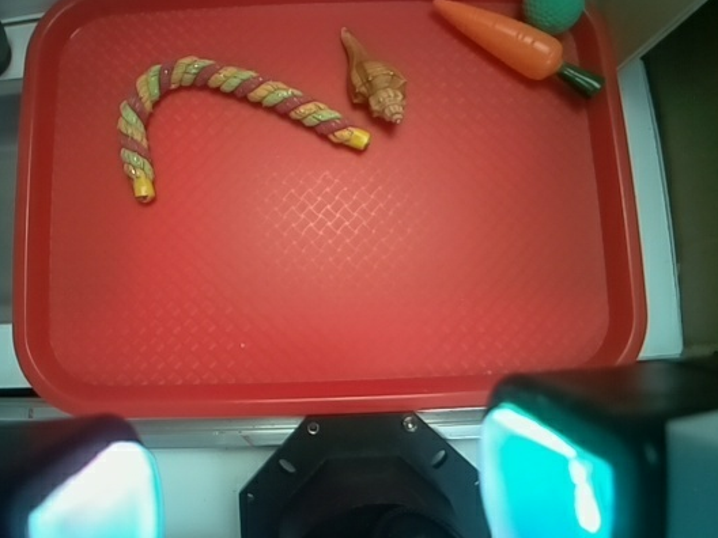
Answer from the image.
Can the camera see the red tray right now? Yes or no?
Yes.
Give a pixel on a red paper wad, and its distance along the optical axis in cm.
There isn't a red paper wad in this view.
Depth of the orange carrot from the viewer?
About 30.3cm from the camera.
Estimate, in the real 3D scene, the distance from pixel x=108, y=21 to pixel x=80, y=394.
25.7cm
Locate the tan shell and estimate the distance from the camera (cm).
x=375, y=78, 28.6cm
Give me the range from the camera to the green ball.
Roughly 30.0cm from the viewpoint.
